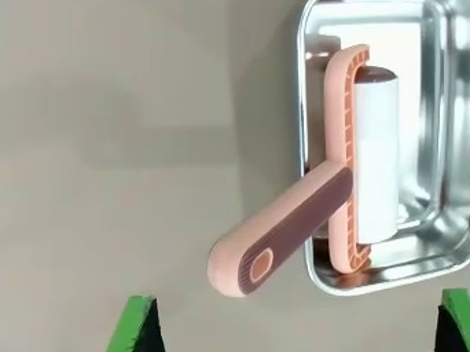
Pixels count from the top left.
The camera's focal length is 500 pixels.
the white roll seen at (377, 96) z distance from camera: 11 in
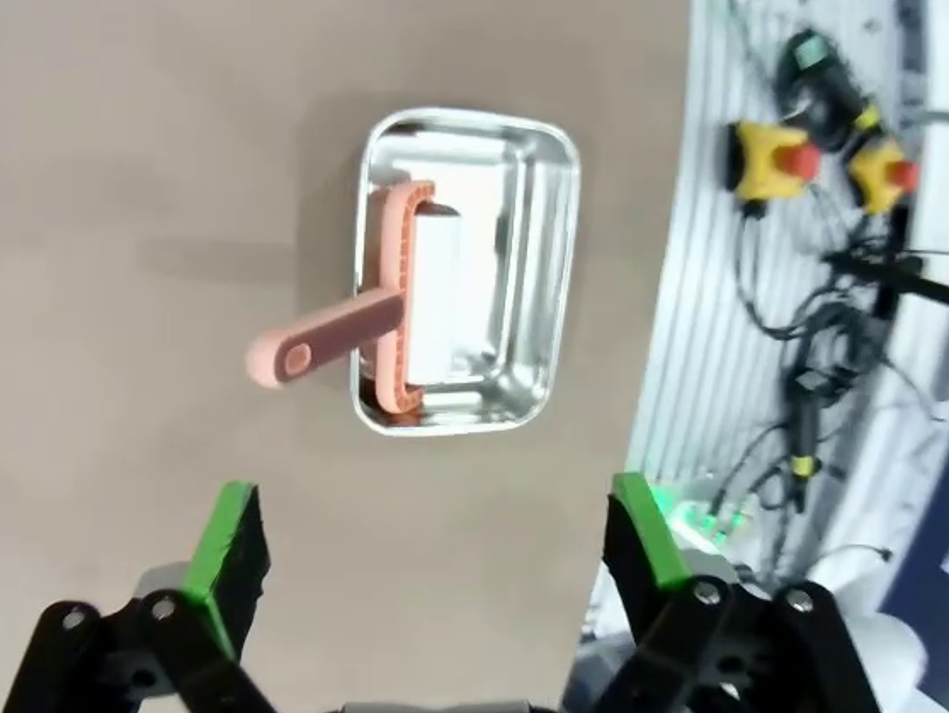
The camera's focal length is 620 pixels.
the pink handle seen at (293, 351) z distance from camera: 10 in
